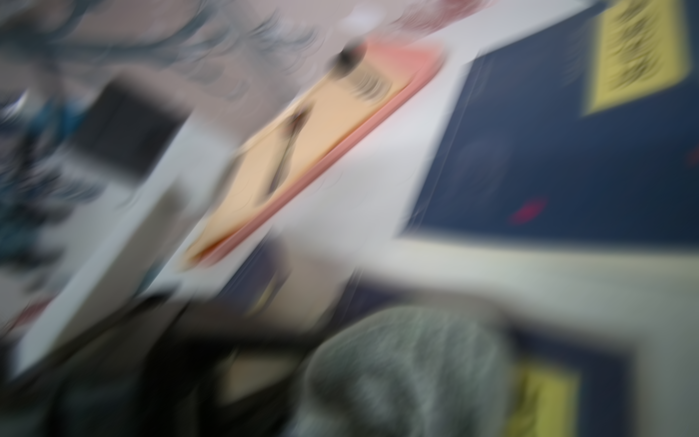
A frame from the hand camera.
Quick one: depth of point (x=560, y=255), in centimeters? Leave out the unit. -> 9.2
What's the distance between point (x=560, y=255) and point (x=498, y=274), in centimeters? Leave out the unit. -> 2.1
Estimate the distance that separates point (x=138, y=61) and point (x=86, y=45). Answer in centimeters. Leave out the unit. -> 6.3
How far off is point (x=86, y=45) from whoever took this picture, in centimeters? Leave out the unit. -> 39.2
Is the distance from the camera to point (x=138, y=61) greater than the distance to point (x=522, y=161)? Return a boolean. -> True
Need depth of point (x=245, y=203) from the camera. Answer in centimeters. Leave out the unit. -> 30.6
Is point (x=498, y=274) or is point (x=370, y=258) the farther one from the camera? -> point (x=370, y=258)
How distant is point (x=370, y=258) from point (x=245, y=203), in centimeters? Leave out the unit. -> 21.4
